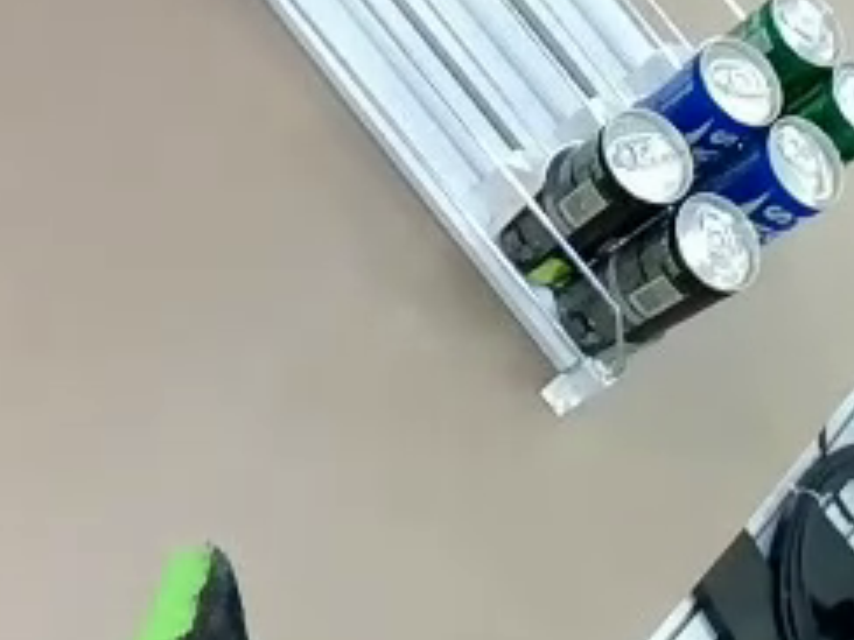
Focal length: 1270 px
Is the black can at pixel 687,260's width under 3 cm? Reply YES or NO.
NO
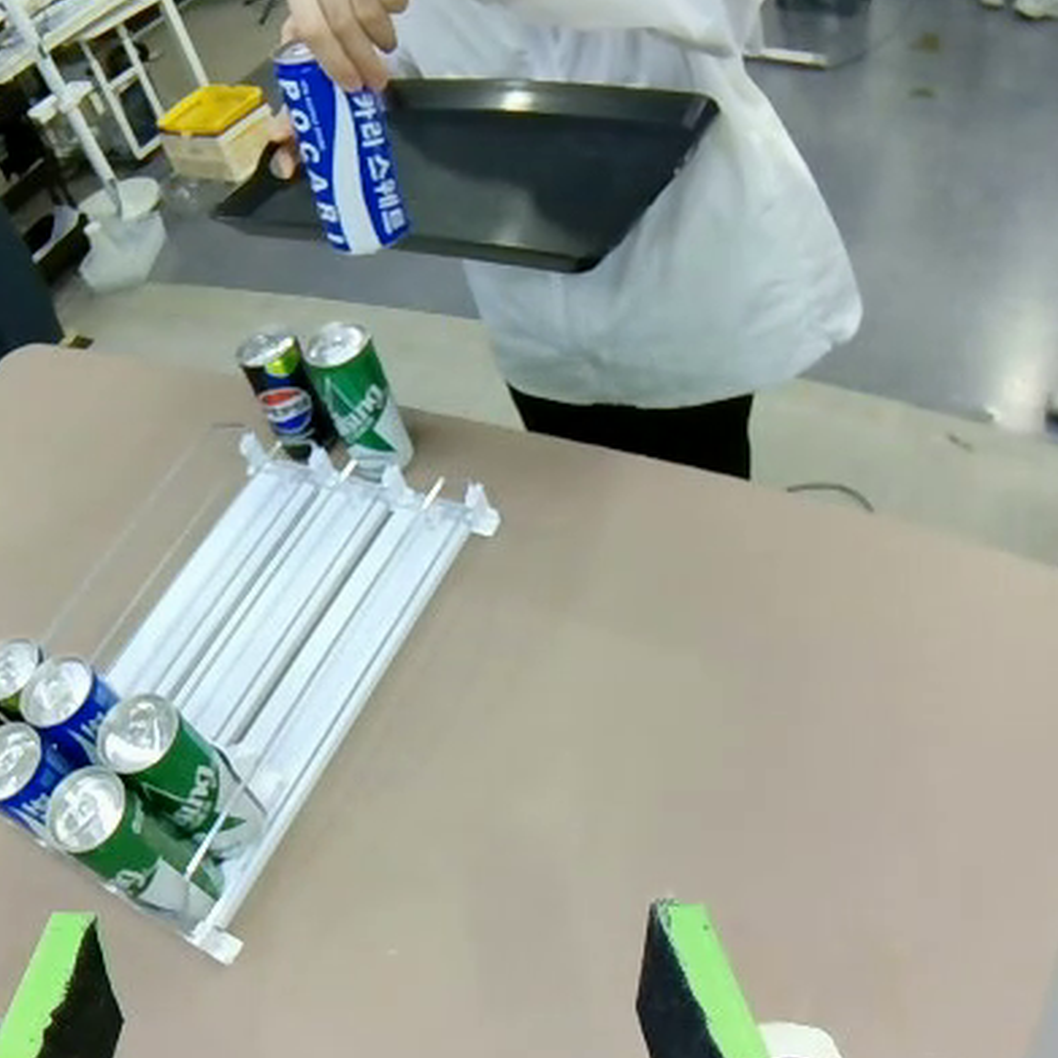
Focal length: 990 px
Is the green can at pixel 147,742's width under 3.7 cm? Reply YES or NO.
NO
